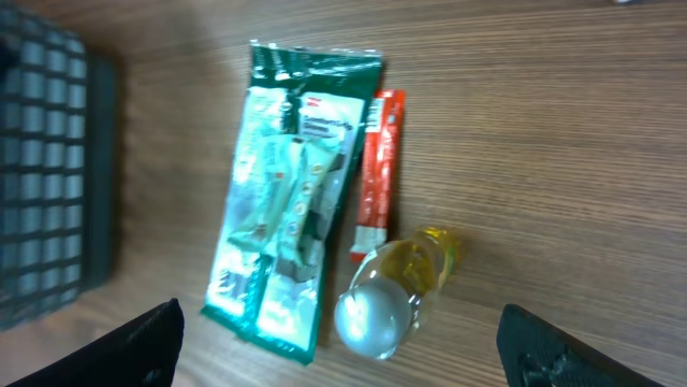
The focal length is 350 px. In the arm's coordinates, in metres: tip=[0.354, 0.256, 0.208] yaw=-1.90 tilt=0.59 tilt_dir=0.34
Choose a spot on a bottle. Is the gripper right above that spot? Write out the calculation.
Bottle: at (384, 304)
Spot straight below the gripper: (409, 263)
Offset right in the picture ≈ -0.003 m
Offset up in the picture ≈ -0.012 m
Picture right, in the arm's axes = (cos(yaw), sin(yaw)) = (cos(-1.90), sin(-1.90)) = (-0.323, -0.946)
Picture up, in the arm's axes = (-sin(yaw), cos(yaw)) = (0.946, -0.323)
Move = offset right × picture right + offset up × picture up = -0.003 × (-0.323, -0.946) + (-0.012) × (0.946, -0.323) = (-0.010, 0.007) m
Goal = tip + move = (0.354, 0.256) + (-0.010, 0.007) = (0.344, 0.263) m
Length of the move = √((-0.010)² + 0.007²) = 0.012 m
Lined up (within 0.02 m)? 0.012 < 0.02, so yes
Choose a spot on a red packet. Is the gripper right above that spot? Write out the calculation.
Red packet: at (384, 117)
Spot straight below the gripper: (409, 263)
Offset right in the picture ≈ -0.044 m
Offset up in the picture ≈ 0.105 m
Picture right, in the arm's axes = (cos(yaw), sin(yaw)) = (cos(-1.90), sin(-1.90)) = (-0.323, -0.946)
Picture up, in the arm's axes = (-sin(yaw), cos(yaw)) = (0.946, -0.323)
Move = offset right × picture right + offset up × picture up = -0.044 × (-0.323, -0.946) + 0.105 × (0.946, -0.323) = (0.114, 0.008) m
Goal = tip + move = (0.354, 0.256) + (0.114, 0.008) = (0.468, 0.264) m
Length of the move = √(0.114² + 0.008²) = 0.114 m
Lined up (within 0.02 m)? 0.114 ≥ 0.02, so no
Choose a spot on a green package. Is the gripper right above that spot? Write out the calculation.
Green package: at (313, 86)
Spot straight below the gripper: (409, 263)
Offset right in the picture ≈ -0.112 m
Offset up in the picture ≈ 0.140 m
Picture right, in the arm's axes = (cos(yaw), sin(yaw)) = (cos(-1.90), sin(-1.90)) = (-0.323, -0.946)
Picture up, in the arm's axes = (-sin(yaw), cos(yaw)) = (0.946, -0.323)
Move = offset right × picture right + offset up × picture up = -0.112 × (-0.323, -0.946) + 0.140 × (0.946, -0.323) = (0.169, 0.061) m
Goal = tip + move = (0.354, 0.256) + (0.169, 0.061) = (0.523, 0.317) m
Length of the move = √(0.169² + 0.061²) = 0.180 m
Lined up (within 0.02 m)? 0.180 ≥ 0.02, so no
